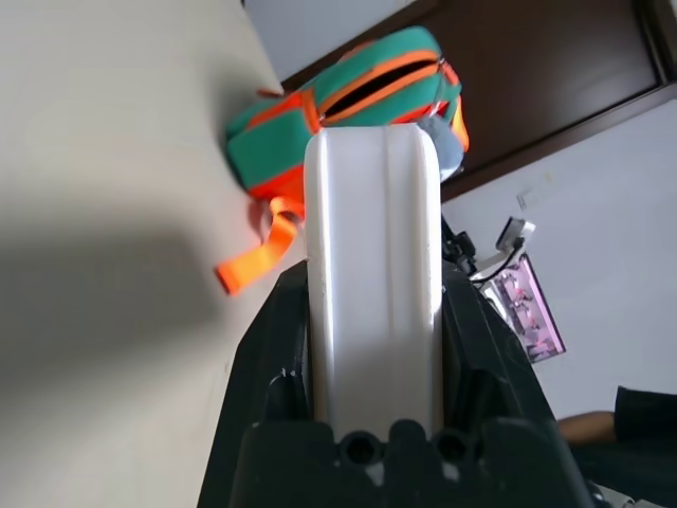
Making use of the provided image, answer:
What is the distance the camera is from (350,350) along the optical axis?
0.305 feet

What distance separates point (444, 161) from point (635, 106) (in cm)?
236.1

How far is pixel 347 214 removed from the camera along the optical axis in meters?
0.092

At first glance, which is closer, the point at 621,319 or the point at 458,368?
the point at 458,368

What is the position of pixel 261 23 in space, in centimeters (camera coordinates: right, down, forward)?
(-42.0, -125.9, 223.1)

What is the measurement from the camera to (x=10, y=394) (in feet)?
0.530

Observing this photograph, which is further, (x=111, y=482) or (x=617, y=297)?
(x=617, y=297)

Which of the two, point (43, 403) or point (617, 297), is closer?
point (43, 403)

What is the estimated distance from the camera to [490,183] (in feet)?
7.777

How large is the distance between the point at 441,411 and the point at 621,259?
277.0cm

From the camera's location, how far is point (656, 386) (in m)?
2.539

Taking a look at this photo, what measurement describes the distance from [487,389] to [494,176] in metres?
2.472

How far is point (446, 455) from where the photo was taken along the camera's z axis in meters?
0.065

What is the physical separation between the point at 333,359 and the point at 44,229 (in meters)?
0.181

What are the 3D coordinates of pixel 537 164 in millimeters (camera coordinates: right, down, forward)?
(1097, -516, 2306)

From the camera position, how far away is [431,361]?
0.304ft

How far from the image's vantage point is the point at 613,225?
2.326m

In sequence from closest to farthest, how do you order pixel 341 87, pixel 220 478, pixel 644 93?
pixel 220 478 → pixel 341 87 → pixel 644 93

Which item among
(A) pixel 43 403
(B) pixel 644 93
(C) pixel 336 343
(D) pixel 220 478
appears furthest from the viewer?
(B) pixel 644 93

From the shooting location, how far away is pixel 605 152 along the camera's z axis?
2236 mm

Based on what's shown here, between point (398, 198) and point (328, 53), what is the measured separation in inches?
94.53

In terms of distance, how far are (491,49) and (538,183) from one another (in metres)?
0.766

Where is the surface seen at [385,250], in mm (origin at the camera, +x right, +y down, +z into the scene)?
(10, -2, 93)
